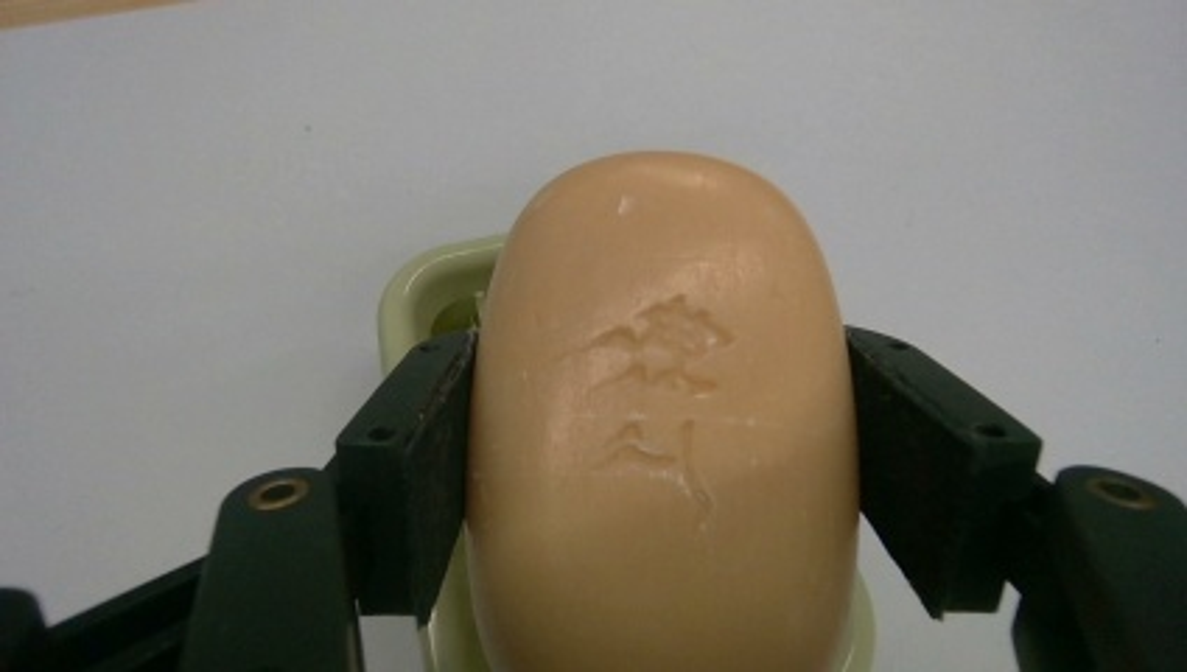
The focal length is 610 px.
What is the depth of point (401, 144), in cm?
21.2
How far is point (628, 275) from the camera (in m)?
0.076
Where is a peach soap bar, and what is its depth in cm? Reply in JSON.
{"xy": [662, 488], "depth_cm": 6.8}
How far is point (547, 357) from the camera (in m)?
0.074
